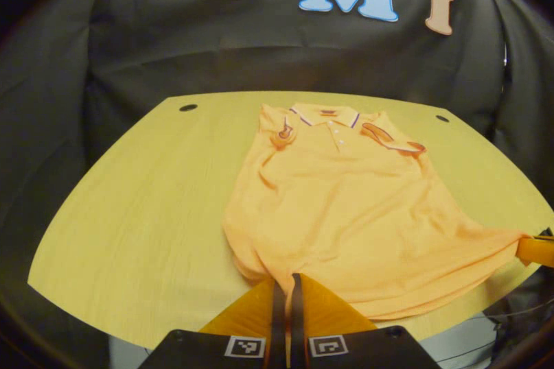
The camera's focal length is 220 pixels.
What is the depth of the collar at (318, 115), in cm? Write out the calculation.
Physical span ≈ 16.0 cm
Edges: (297, 114), (358, 117)
Span in the image = √((358 - 297)² + (117 - 114)²) = 61 px
Distance from the camera = focal length · physical span / span in the image = 220 · 16.0 / 61 = 57.7 cm
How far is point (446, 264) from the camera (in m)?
0.207
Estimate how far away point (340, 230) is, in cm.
26.4
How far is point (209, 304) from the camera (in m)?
0.186
